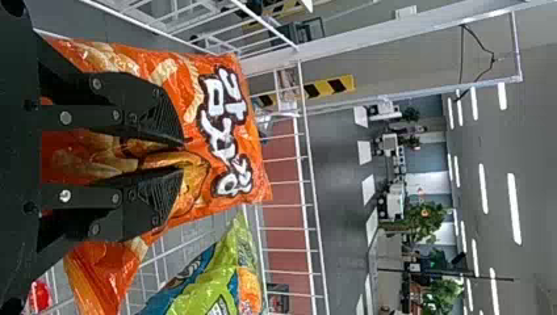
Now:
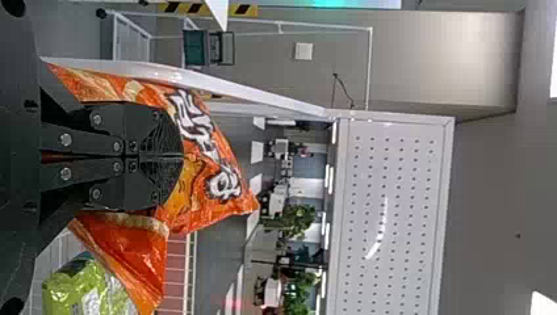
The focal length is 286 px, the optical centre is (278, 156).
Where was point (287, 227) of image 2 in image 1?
[412, 230]
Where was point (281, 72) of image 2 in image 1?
[383, 49]
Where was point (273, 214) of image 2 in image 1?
[394, 216]
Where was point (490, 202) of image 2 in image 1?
out of view
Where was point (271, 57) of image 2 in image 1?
hidden
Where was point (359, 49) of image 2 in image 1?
out of view
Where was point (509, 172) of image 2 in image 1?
out of view
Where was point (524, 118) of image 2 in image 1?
out of view
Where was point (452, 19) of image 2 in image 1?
out of view
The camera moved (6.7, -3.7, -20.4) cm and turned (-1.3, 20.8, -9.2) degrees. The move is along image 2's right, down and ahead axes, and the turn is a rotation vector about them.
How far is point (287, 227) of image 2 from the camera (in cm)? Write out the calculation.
Same point in image 1: (412, 230)
Lens distortion: small
Without the rotation = (412, 230) rotated by (1.3, -20.8, 9.2) degrees = (288, 228)
Disparity in x = 288 − 287 = 1 px, too small to triangulate
Depth ≈ 868.7 cm
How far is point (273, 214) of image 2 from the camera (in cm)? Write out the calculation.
Same point in image 1: (394, 216)
Lens distortion: small
Without the rotation = (394, 216) rotated by (1.3, -20.8, 9.2) degrees = (275, 214)
Disparity in x = 275 − 273 = 2 px, too small to triangulate
Depth ≈ 919.6 cm
